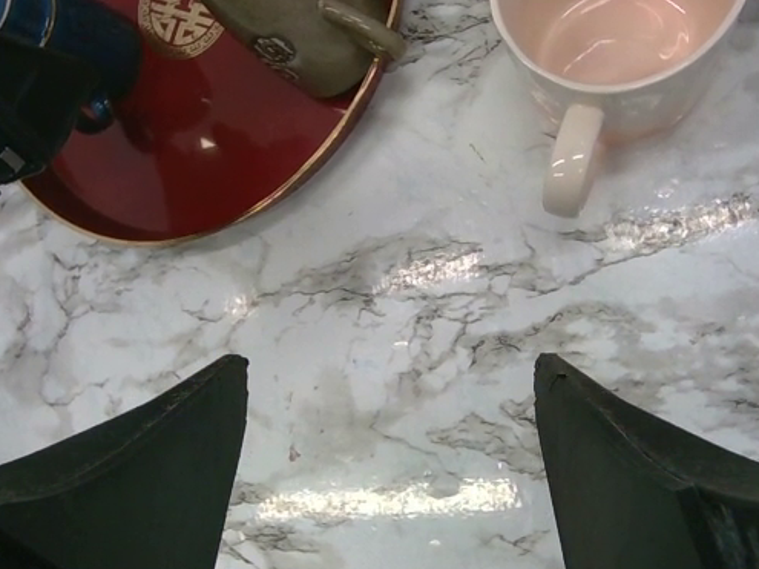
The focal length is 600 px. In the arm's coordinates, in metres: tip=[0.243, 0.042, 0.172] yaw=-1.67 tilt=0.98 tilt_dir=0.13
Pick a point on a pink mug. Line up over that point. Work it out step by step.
Pink mug: pixel (624, 9)
Going straight down, the gripper lands at: (508, 349)
Offset right in the image ≈ 0.062 m
Offset up in the image ≈ 0.161 m
Image right, in the arm's axes = (cos(yaw), sin(yaw)) = (cos(-1.67), sin(-1.67)) = (-0.099, -0.995)
Image up, in the arm's axes = (-sin(yaw), cos(yaw)) = (0.995, -0.099)
Move = offset right × image right + offset up × image up = 0.062 × (-0.099, -0.995) + 0.161 × (0.995, -0.099) = (0.154, -0.078) m
New position = tip + move = (0.243, 0.042) + (0.154, -0.078) = (0.397, -0.036) m
Length of the move = √(0.154² + (-0.078)²) = 0.173 m
Already lined up (within 0.02 m)? 0.173 ≥ 0.02, so no
